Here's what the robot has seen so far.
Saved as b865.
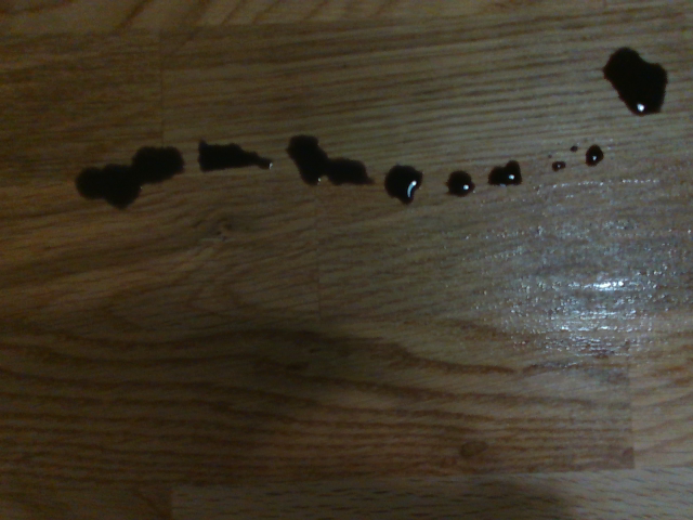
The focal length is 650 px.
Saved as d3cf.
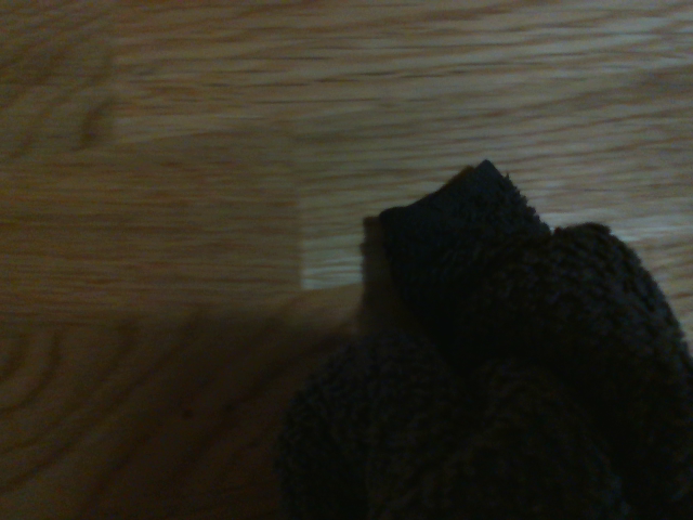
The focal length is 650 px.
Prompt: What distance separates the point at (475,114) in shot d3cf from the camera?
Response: About 0.184 m

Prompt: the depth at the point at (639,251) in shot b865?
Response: About 0.206 m

